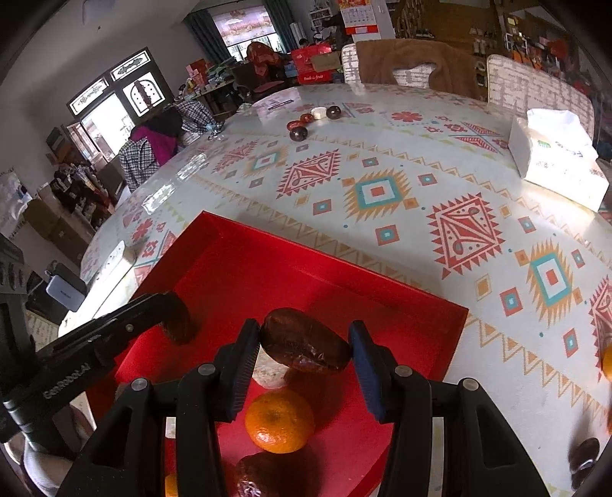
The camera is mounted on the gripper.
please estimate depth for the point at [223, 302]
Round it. Around 19 centimeters.
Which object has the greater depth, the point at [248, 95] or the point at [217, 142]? The point at [248, 95].
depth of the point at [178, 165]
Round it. Around 47 centimeters.
